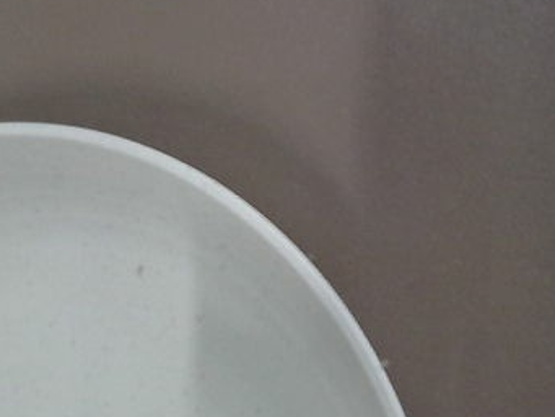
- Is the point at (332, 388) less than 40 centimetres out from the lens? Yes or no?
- Yes.
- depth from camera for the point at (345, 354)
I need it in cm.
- ~17.9 centimetres.
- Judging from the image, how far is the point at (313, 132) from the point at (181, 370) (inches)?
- ~2.7 inches.
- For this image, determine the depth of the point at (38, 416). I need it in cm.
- ~20.9 centimetres.
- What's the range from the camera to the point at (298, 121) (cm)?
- ~19.8 centimetres.
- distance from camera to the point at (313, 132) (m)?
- ~0.197 metres.
